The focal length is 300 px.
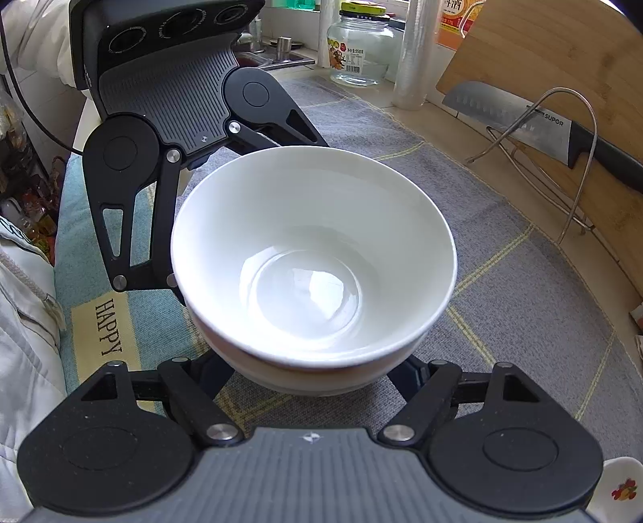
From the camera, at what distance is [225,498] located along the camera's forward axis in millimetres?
37

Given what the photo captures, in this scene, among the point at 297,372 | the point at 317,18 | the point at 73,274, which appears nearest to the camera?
the point at 297,372

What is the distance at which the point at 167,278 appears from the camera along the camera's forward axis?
0.135 m

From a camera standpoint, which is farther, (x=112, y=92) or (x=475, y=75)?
(x=475, y=75)

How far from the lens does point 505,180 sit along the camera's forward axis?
0.935 ft

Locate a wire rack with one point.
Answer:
(563, 161)

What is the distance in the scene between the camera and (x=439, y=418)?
0.210ft

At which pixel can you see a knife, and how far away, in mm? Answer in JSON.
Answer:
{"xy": [543, 125], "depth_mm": 204}

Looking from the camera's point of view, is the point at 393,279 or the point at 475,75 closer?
the point at 393,279

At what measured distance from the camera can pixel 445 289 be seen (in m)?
0.092

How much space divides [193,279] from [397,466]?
0.083 metres

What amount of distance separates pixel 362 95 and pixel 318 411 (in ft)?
1.431

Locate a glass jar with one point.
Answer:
[362, 48]

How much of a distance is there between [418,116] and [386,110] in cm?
4.6

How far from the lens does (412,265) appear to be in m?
0.116

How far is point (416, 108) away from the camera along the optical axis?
373 mm

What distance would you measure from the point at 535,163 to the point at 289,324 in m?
0.302

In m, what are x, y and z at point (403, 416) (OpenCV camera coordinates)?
(0.022, 0.033, 0.062)

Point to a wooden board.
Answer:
(563, 52)

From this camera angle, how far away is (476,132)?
0.356m

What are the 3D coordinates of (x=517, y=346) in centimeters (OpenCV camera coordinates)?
(14.8, 5.1, 17.3)
